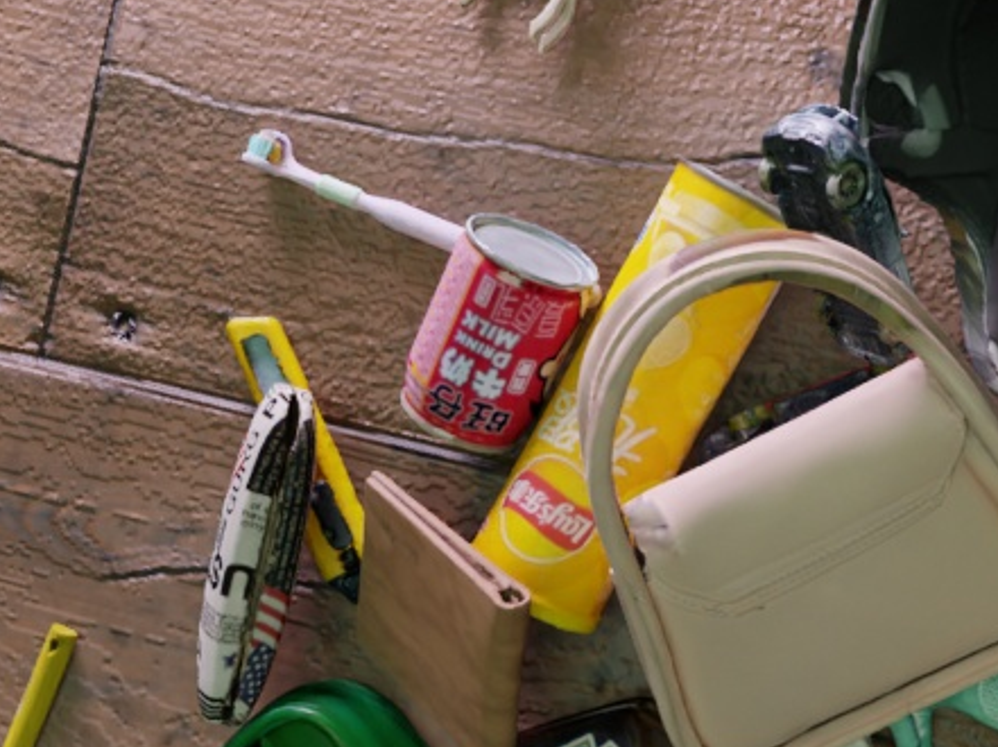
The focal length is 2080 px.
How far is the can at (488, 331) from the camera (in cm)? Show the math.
Opposite edges: (544, 227), (440, 435)
Physical size parallel to the image plane ≈ 10.7 cm
Size in the image = √((544 - 440)² + (435 - 227)²) = 233 px
Depth = focal length · physical size / size in the image = 2080 · 10.7 / 233 = 95.5 cm
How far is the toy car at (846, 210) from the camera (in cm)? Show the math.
Opposite edges: (790, 113), (904, 359)
Physical size parallel to the image plane ≈ 11.7 cm
Size in the image = √((904 - 790)² + (359 - 113)²) = 271 px
Depth = focal length · physical size / size in the image = 2080 · 11.7 / 271 = 89.8 cm
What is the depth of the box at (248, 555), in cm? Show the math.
Opposite edges: (296, 386), (216, 721)
Physical size parallel to the image plane ≈ 16.1 cm
Size in the image = √((296 - 216)² + (721 - 386)²) = 344 px
Depth = focal length · physical size / size in the image = 2080 · 16.1 / 344 = 97.3 cm
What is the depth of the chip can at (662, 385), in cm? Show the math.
Opposite edges: (761, 197), (534, 618)
Physical size parallel to the image plane ≈ 21.9 cm
Size in the image = √((761 - 534)² + (618 - 197)²) = 478 px
Depth = focal length · physical size / size in the image = 2080 · 21.9 / 478 = 95.3 cm
